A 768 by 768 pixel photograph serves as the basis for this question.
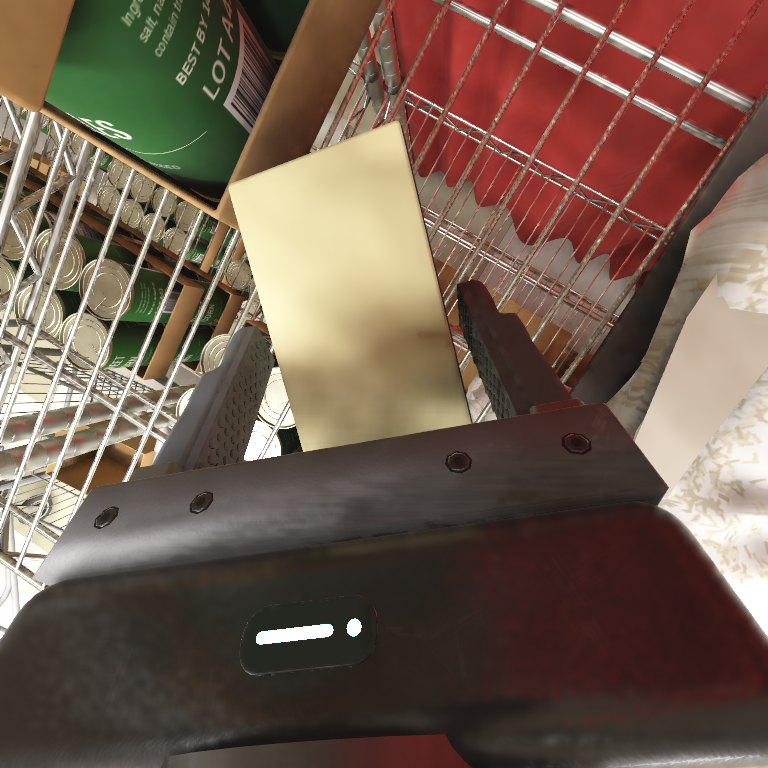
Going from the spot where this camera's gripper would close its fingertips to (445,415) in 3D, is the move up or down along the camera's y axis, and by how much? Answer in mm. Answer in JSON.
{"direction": "down", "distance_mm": 37}

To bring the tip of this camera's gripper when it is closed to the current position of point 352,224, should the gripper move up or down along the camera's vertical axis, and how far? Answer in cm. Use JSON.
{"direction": "up", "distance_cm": 2.8}

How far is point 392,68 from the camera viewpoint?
0.508 m

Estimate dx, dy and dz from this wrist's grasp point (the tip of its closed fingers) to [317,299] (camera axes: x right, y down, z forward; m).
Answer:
(-0.013, -0.004, -0.028)

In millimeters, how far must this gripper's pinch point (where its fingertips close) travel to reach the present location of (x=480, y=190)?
1047

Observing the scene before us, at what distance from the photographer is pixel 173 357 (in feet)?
1.811

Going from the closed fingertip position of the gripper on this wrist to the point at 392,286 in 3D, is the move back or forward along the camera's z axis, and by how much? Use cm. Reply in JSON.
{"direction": "back", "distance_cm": 3.3}

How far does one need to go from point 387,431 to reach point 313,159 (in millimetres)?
97

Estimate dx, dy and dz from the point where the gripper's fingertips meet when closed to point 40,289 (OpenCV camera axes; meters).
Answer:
(-0.242, -0.043, 0.104)

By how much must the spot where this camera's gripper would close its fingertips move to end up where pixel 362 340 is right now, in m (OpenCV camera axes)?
(0.003, 0.011, -0.029)

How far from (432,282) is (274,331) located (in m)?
0.060

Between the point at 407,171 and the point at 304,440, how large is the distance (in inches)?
3.95

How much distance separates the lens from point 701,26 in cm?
34.8

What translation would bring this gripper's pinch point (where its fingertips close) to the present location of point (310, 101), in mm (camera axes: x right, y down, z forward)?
(-23, -105, 9)

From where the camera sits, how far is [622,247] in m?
0.985

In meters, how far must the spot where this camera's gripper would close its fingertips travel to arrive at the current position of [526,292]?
1.135

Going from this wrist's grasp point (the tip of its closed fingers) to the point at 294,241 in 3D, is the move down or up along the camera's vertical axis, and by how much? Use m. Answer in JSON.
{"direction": "up", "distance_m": 0.024}

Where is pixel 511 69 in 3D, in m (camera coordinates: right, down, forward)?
(0.206, -0.508, 0.560)

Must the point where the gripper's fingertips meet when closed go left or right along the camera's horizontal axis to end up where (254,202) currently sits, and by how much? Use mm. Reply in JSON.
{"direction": "left", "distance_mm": 35}

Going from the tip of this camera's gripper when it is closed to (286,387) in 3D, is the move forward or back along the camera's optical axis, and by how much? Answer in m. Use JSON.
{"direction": "back", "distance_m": 0.021}
